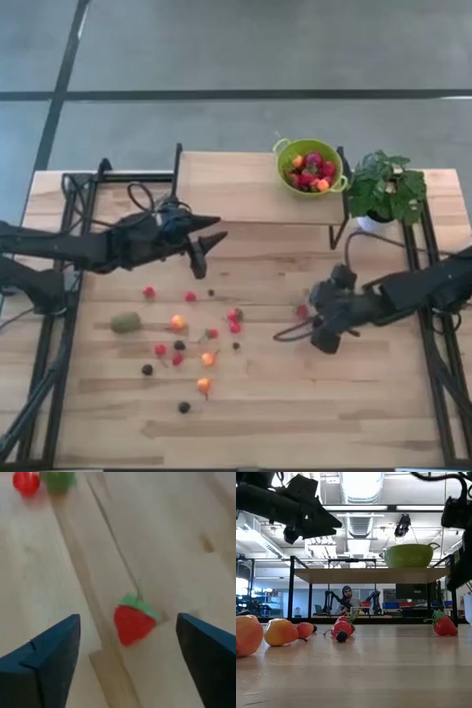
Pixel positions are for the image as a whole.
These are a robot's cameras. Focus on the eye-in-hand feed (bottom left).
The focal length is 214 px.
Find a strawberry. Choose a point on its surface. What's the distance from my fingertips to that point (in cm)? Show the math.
Where the fingertips would meet: at (132, 626), depth ≈ 10.9 cm
Strawberry: at (133, 623), depth ≈ 16.8 cm
Forward = object depth - fingertip depth = 16.8 - 10.9 = 5.9 cm
Right of the fingertips ≈ 0.6 cm
Down from the fingertips ≈ 0.8 cm
Distance = √(forward² + right² + down²) = √(5.9² + 0.6² + 0.8²) = 6.0 cm
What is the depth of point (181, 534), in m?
0.206
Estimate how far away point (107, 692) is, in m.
0.162
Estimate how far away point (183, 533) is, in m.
0.206
